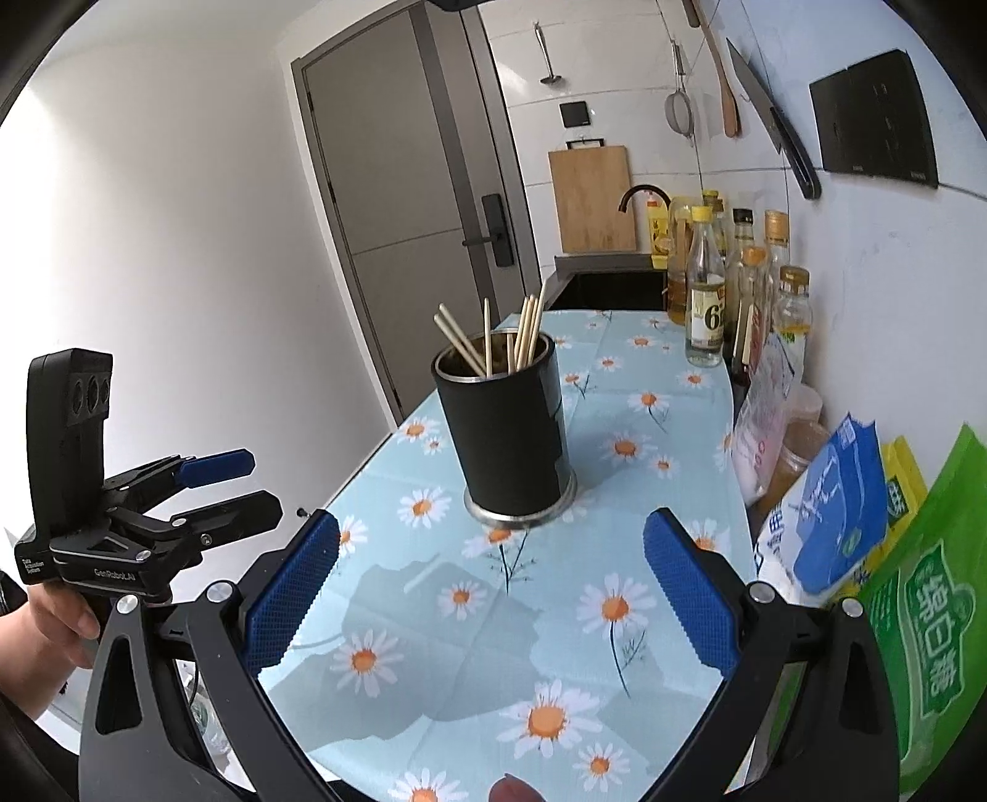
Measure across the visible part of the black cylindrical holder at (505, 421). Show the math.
True size ≈ 16.5 cm
Opposite edges: (493, 358), (535, 524)
Size in pixels = sqrt((535 - 493)^2 + (524 - 358)^2) = 171 px
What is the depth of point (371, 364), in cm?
187.5
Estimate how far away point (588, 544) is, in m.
0.320
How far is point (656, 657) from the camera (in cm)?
21.2
